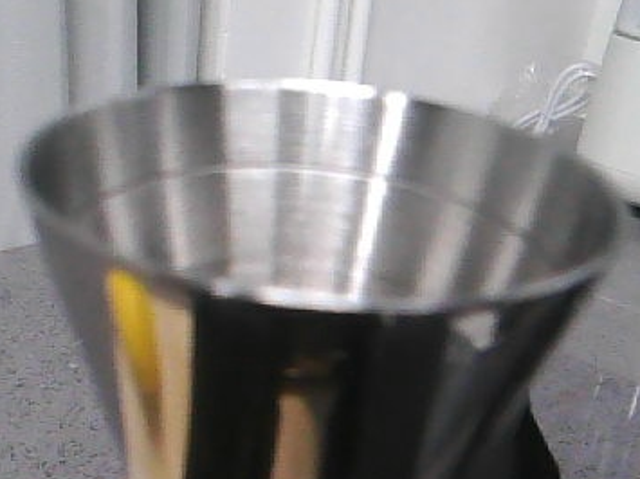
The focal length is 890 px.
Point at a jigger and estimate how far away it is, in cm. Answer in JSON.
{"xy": [316, 276], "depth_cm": 10.8}
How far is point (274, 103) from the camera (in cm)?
10.1
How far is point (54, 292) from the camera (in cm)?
61.8
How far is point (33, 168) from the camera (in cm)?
8.0
